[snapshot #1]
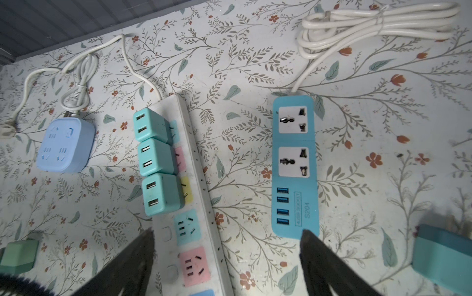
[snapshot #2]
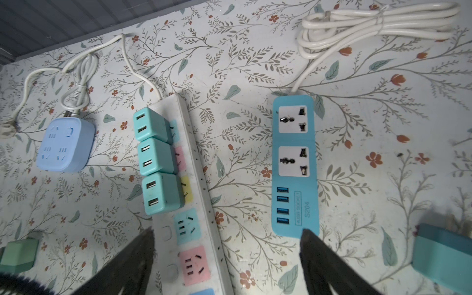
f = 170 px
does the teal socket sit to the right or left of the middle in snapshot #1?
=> Left.
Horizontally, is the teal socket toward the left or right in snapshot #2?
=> Left.
